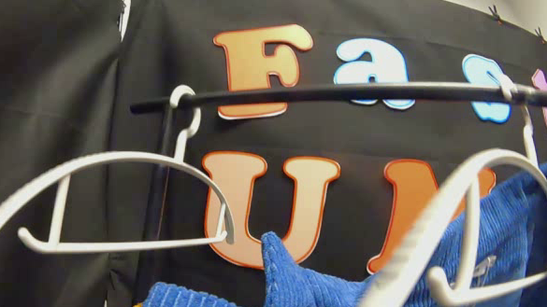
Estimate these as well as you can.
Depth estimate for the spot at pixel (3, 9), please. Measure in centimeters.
About 32.4 centimeters
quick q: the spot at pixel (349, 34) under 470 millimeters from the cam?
No
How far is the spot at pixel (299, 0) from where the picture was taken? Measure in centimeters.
About 80.6 centimeters
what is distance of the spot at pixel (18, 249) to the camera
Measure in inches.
About 15.4 inches
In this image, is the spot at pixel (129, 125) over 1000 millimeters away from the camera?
No
